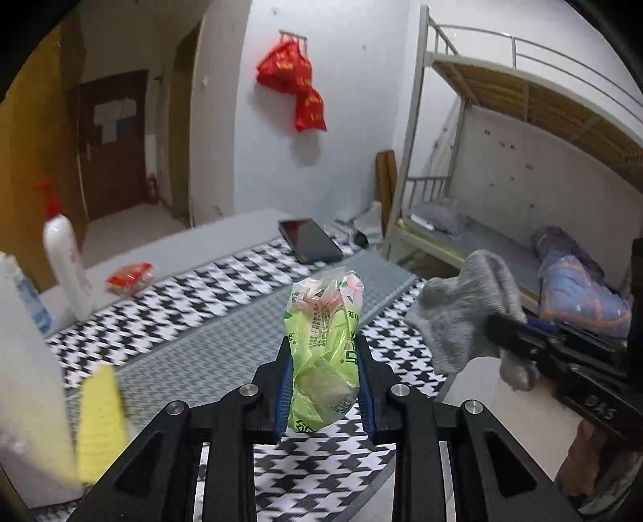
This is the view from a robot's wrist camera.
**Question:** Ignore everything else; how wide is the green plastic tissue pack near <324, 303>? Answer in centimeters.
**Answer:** 3.0

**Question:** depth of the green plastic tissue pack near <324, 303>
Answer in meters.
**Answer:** 0.124

